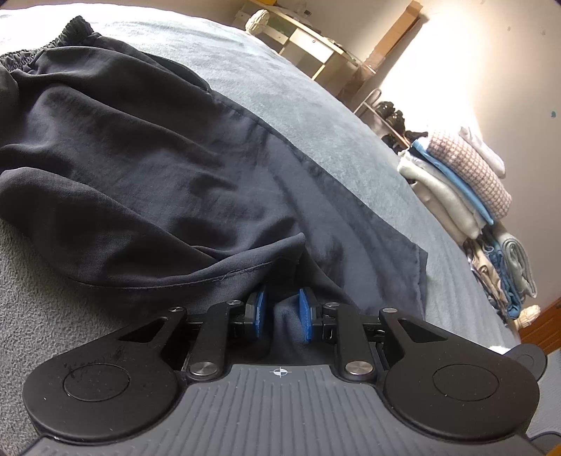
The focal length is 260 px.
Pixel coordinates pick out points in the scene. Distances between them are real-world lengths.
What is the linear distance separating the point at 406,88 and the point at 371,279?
5.762 feet

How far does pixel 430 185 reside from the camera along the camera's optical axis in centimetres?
55.4

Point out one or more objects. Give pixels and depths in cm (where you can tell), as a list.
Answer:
- desk [305, 38]: 122.0 cm
- grey blanket [333, 122]
- dark navy garment [140, 158]

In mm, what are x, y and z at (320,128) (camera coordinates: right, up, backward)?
(71, 185, -442)

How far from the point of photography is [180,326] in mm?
85

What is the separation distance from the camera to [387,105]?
1.416 metres

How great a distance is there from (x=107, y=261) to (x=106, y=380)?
6.0 cm

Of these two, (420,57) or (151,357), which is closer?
(151,357)

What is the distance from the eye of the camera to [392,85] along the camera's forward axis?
1.467 m

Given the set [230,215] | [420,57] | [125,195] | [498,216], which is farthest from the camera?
[420,57]

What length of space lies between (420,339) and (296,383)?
4.7 cm

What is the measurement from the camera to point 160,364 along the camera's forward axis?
59 millimetres

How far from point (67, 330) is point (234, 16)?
1.896 meters

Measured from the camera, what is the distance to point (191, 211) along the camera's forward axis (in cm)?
14.5

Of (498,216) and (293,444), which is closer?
(293,444)

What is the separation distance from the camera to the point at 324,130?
1.472 ft

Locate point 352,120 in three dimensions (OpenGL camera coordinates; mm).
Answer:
(204, 318, -683)

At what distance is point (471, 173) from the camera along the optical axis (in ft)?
1.570
